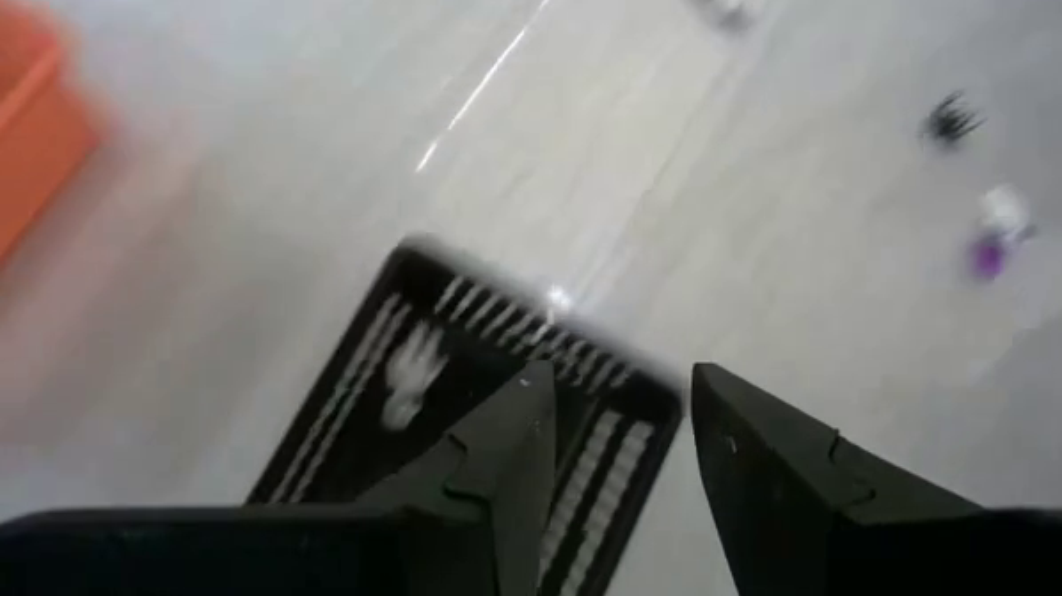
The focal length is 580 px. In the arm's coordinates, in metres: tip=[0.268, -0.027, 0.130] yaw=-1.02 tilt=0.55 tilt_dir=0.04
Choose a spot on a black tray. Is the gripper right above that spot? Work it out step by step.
Black tray: at (444, 353)
Going straight down, the gripper lands at: (505, 373)
Gap right in the picture ≈ -0.025 m
Gap up in the picture ≈ 0.007 m
Picture right, in the arm's axes = (cos(yaw), sin(yaw)) = (cos(-1.02), sin(-1.02)) = (0.523, -0.852)
Picture up, in the arm's axes = (-sin(yaw), cos(yaw)) = (0.852, 0.523)
Move = gap right · picture right + gap up · picture up = -0.025 · (0.523, -0.852) + 0.007 · (0.852, 0.523) = (-0.007, 0.025) m
Goal = tip + move = (0.268, -0.027) + (-0.007, 0.025) = (0.261, -0.002) m
Distance to move = √((-0.007)² + 0.025²) = 0.026 m
Lined up (within 0.02 m)? 0.026 ≥ 0.02, so no
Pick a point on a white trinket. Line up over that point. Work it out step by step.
White trinket: at (412, 375)
Going straight down, the gripper lands at: (505, 373)
Gap right in the picture ≈ -0.037 m
Gap up in the picture ≈ -0.001 m
Picture right, in the arm's axes = (cos(yaw), sin(yaw)) = (cos(-1.02), sin(-1.02)) = (0.523, -0.852)
Picture up, in the arm's axes = (-sin(yaw), cos(yaw)) = (0.852, 0.523)
Move = gap right · picture right + gap up · picture up = -0.037 · (0.523, -0.852) + (-0.001) · (0.852, 0.523) = (-0.020, 0.031) m
Goal = tip + move = (0.268, -0.027) + (-0.020, 0.031) = (0.248, 0.004) m
Distance to move = √((-0.020)² + 0.031²) = 0.037 m
Lined up before the move (within 0.02 m)? 0.037 ≥ 0.02, so no
